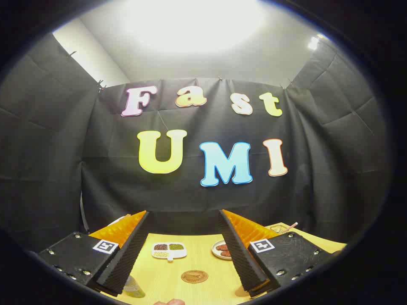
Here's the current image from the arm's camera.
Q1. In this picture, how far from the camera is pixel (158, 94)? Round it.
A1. Close to 98 centimeters.

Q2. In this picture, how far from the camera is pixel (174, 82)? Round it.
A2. Close to 104 centimeters.

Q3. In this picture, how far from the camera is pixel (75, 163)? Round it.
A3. Close to 65 centimeters.

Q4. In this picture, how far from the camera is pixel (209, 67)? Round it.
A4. Close to 190 centimeters.

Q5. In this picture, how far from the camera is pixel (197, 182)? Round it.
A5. Close to 81 centimeters.

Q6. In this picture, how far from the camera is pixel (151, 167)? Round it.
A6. Close to 78 centimeters.

